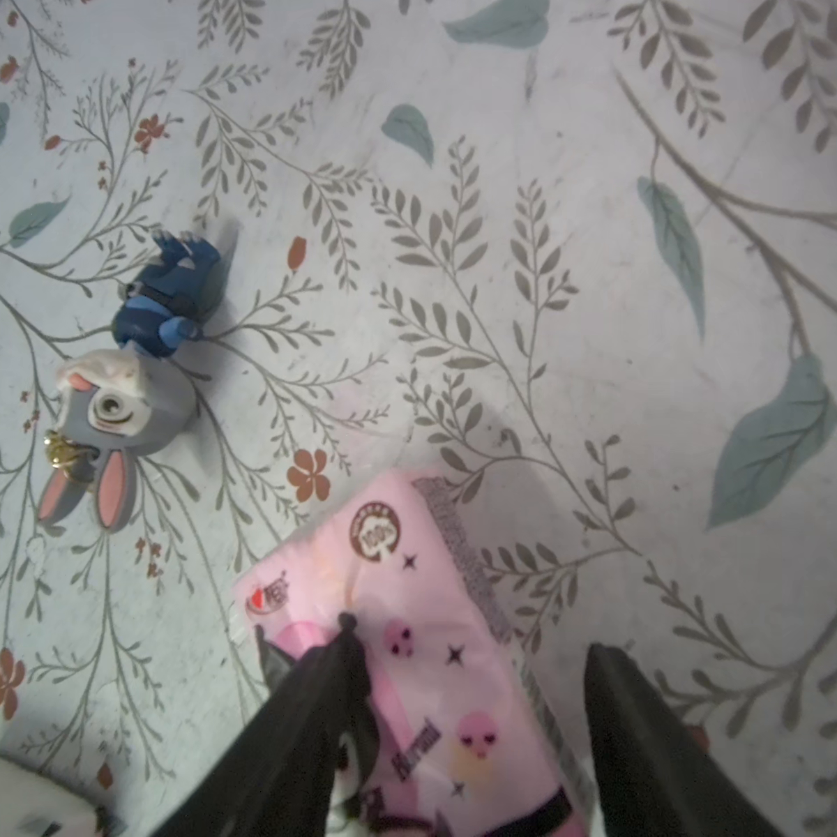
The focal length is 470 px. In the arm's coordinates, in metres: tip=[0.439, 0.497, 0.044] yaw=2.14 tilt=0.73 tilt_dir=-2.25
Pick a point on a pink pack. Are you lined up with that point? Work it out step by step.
Pink pack: pixel (423, 572)
Where the gripper would land, going straight down: (466, 677)
Offset right in the picture ~ -0.005 m
Offset up in the picture ~ 0.020 m
Picture right, in the arm's axes = (cos(yaw), sin(yaw)) = (cos(2.14), sin(2.14)) = (-0.539, 0.842)
Picture up, in the arm's axes = (-sin(yaw), cos(yaw)) = (-0.842, -0.539)
Move = offset right * picture right + offset up * picture up = -0.005 * (-0.539, 0.842) + 0.020 * (-0.842, -0.539) = (-0.014, -0.015) m
Target = tip + move = (0.439, 0.497) + (-0.014, -0.015) = (0.425, 0.482) m
Length of the move = sqrt((-0.014)**2 + (-0.015)**2) = 0.021 m
Lined up (within 0.02 m)? 0.021 >= 0.02, so no
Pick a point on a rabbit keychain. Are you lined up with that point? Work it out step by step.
Rabbit keychain: pixel (119, 391)
Where the gripper would land, going straight down: (466, 677)
Offset right in the picture ~ -0.092 m
Offset up in the picture ~ 0.059 m
Picture right, in the arm's axes = (cos(yaw), sin(yaw)) = (cos(2.14), sin(2.14)) = (-0.539, 0.842)
Picture up, in the arm's axes = (-sin(yaw), cos(yaw)) = (-0.842, -0.539)
Move = offset right * picture right + offset up * picture up = -0.092 * (-0.539, 0.842) + 0.059 * (-0.842, -0.539) = (0.000, -0.109) m
Target = tip + move = (0.439, 0.497) + (0.000, -0.109) = (0.439, 0.388) m
Length of the move = sqrt(0.000**2 + (-0.109)**2) = 0.109 m
Lined up (within 0.02 m)? 0.109 >= 0.02, so no
